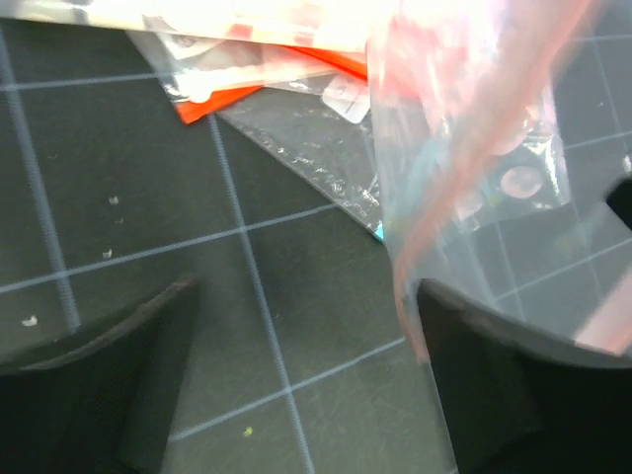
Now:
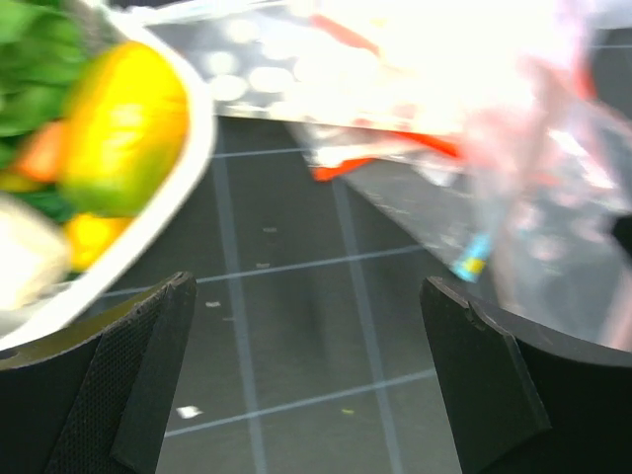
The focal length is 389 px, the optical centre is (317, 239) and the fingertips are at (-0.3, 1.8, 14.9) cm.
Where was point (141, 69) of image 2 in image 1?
out of view
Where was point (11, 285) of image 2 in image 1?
out of view
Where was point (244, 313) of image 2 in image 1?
[80, 328]
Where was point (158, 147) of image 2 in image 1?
out of view
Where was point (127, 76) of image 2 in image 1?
out of view
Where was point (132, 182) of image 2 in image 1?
out of view
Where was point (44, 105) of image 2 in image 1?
out of view
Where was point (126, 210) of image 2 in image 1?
out of view
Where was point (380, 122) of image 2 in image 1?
[270, 33]
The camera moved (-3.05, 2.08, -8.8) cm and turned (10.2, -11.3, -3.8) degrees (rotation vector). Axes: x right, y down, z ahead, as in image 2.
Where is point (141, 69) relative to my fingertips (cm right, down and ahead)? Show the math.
Match in image 1: out of view, so can't triangulate
Depth ≈ 21.8 cm
Right of the camera = (x - centre x) * depth / focal length = (141 - 317) * 21.8 / 389 = -9.9 cm
Down from the camera = (y - centre y) * depth / focal length = (69 - 239) * 21.8 / 389 = -9.5 cm
From the fingertips = (right, down, depth) - fingertips = (-9.9, -9.5, 21.8) - (-0.3, 1.8, 14.9) = (-9.6, -11.3, 6.9) cm
Would closing now pinch that exact spot? no
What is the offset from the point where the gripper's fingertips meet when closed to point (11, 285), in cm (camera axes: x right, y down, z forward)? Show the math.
Match in image 1: out of view, so can't triangulate
Depth ≈ 20.5 cm
Right of the camera ≈ -16.4 cm
Down from the camera ≈ 2.5 cm
From the fingertips = (right, down, depth) - fingertips = (-16.4, 2.5, 20.5) - (-0.3, 1.8, 14.9) = (-16.1, 0.7, 5.6) cm
Would closing now pinch that exact spot? no
